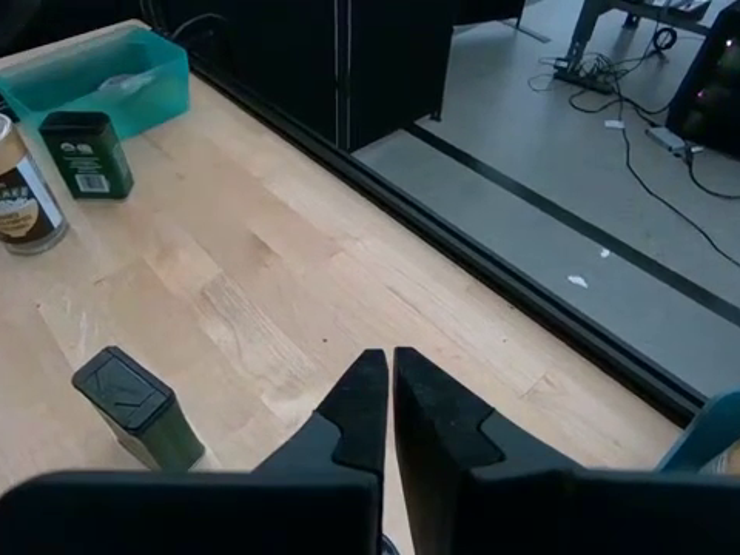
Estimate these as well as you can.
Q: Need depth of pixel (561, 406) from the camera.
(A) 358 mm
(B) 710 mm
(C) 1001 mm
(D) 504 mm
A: A
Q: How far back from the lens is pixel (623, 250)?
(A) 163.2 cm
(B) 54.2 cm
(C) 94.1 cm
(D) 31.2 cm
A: A
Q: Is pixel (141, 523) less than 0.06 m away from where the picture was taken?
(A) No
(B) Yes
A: B
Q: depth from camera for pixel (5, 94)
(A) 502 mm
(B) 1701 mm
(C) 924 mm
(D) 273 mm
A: A
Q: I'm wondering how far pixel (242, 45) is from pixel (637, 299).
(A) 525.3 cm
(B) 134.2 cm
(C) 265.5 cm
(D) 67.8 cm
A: B
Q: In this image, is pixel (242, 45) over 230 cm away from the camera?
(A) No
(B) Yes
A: A
